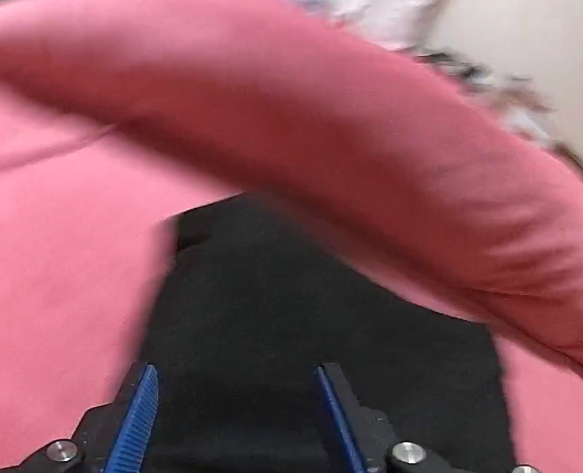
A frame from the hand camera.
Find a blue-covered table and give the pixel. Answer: I can't answer that: there isn't a blue-covered table in the photo.
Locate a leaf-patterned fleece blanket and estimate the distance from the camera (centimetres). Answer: There isn't a leaf-patterned fleece blanket in this view.
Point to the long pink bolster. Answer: (339, 143)
